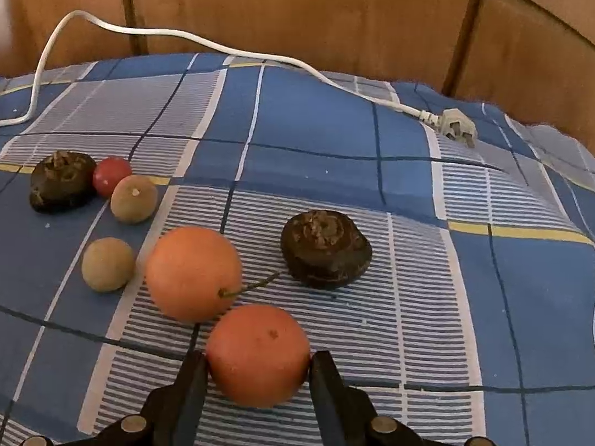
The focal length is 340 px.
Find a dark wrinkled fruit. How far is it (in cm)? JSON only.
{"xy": [324, 249], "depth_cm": 15.0}
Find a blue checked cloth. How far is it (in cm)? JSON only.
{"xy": [519, 306], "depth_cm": 15.7}
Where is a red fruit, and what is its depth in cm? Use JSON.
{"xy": [110, 169], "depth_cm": 17.8}
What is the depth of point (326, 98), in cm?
23.3
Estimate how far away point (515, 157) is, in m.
0.250
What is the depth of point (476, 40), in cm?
25.5
